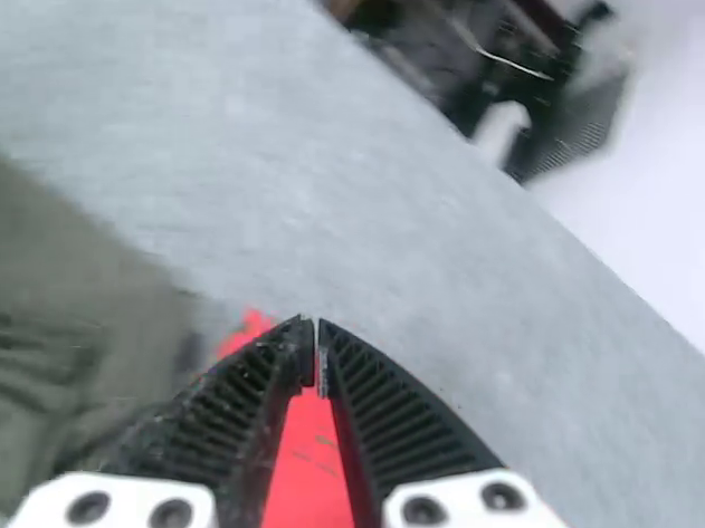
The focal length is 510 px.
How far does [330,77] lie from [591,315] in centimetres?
28.0

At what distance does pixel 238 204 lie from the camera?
1.019ft

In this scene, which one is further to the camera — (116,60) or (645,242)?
(645,242)

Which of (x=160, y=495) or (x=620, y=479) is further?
(x=620, y=479)

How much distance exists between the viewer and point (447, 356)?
353 millimetres

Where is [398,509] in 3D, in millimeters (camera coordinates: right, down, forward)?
(7, 36, 74)

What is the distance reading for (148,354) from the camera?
0.893 feet

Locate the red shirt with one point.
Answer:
(307, 456)

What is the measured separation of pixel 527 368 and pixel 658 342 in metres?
0.151

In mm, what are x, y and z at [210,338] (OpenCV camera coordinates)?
(-81, 43, 288)

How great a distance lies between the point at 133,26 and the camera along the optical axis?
0.305 metres

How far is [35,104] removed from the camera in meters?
0.274

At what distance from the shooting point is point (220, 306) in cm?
29.4

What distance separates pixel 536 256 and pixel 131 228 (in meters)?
0.298

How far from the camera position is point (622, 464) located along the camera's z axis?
402 millimetres

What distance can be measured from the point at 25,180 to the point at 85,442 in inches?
5.47

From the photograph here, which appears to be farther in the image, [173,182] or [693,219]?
[693,219]

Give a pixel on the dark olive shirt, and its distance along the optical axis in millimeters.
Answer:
(62, 300), 260 millimeters

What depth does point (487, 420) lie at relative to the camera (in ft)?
1.172
